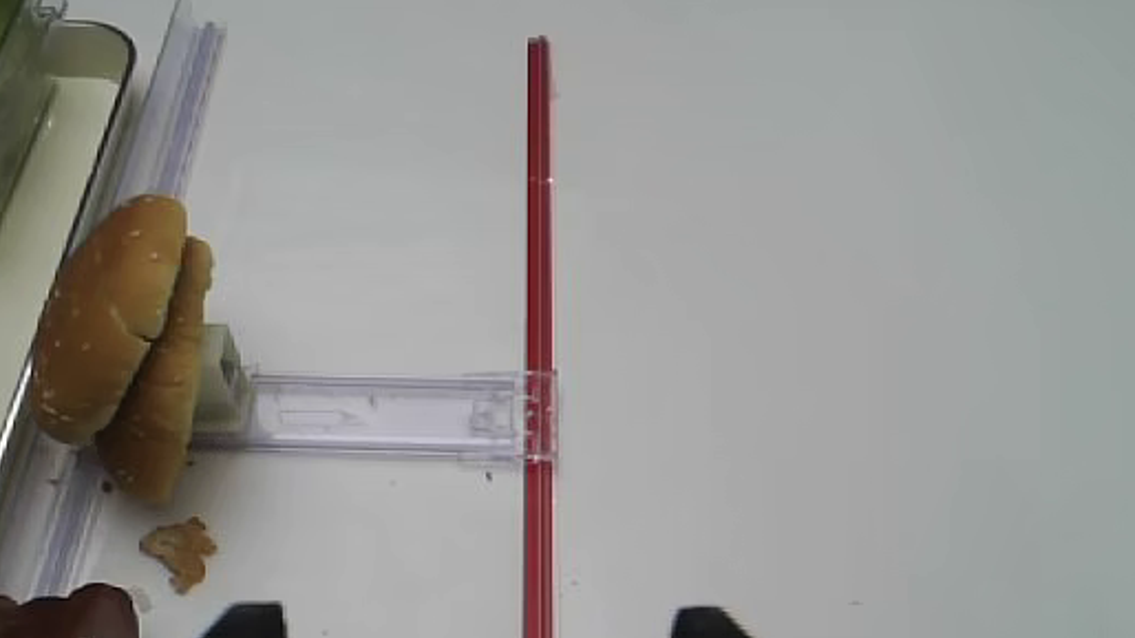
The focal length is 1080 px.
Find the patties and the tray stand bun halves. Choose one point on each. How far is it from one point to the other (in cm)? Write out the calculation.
Patties: pixel (177, 550), depth ≈ 37.0 cm
Tray stand bun halves: pixel (120, 349), depth ≈ 31.7 cm
Gap in the image plane ≈ 6.7 cm
Depth gap = 37.0 − 31.7 = 5.3 cm
Distance = √(gap in the image plane² + depth gap²) = √(6.7² + 5.3²) = 8.5 cm
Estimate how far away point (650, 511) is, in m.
0.380
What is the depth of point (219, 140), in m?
0.491
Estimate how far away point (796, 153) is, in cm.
48.6
